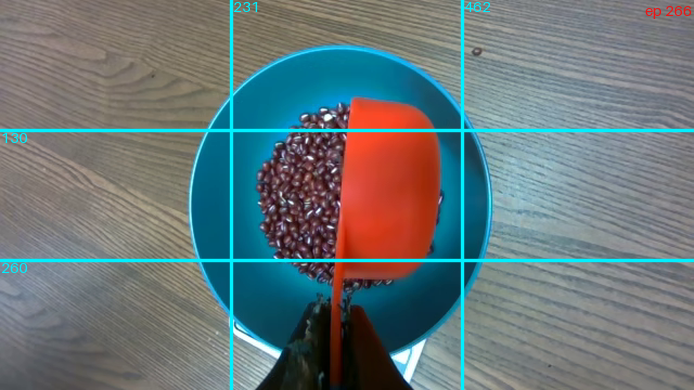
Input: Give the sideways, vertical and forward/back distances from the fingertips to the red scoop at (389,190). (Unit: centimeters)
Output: Right: 1.3 centimetres, up: 3.1 centimetres, forward: 1.8 centimetres
